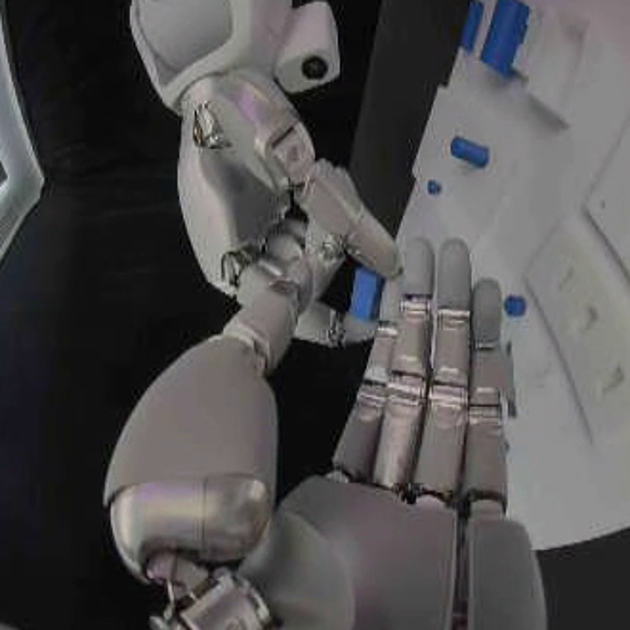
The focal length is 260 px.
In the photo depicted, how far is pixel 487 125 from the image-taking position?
0.619 feet

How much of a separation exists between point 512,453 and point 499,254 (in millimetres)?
143

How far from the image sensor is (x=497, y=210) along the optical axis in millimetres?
193

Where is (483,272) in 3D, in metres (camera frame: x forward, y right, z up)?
(0.220, 0.162, 0.035)

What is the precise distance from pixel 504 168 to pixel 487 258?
0.069 metres

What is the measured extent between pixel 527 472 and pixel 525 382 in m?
0.063

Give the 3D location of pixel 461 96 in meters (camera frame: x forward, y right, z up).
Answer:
(0.218, 0.154, 0.190)

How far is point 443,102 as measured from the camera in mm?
247

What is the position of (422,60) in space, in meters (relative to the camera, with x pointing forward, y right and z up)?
(0.288, 0.151, 0.293)

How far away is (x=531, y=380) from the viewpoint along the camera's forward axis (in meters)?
0.164

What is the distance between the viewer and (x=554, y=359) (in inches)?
5.61

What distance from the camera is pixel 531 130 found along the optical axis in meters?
0.144

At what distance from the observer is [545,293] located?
0.484 ft

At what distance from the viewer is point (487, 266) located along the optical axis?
21.3 cm

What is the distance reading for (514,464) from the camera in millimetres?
176
